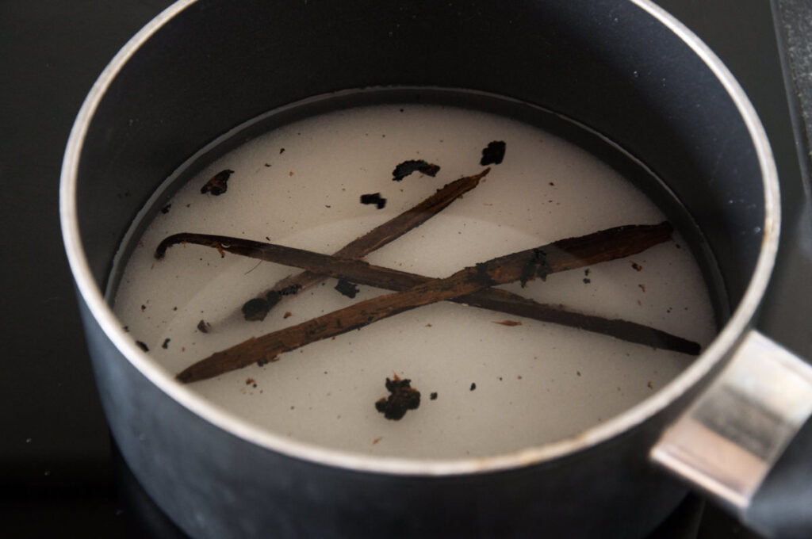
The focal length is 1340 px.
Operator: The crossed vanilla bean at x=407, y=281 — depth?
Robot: around 337 millimeters
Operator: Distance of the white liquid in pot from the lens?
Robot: around 328 millimeters
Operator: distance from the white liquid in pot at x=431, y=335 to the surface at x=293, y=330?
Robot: around 34 millimeters
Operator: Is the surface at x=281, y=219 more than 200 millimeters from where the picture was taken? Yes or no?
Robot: yes
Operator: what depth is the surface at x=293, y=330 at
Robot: around 326 millimeters
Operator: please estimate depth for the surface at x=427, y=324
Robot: around 330 millimeters
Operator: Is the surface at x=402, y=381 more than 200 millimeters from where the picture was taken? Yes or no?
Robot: yes
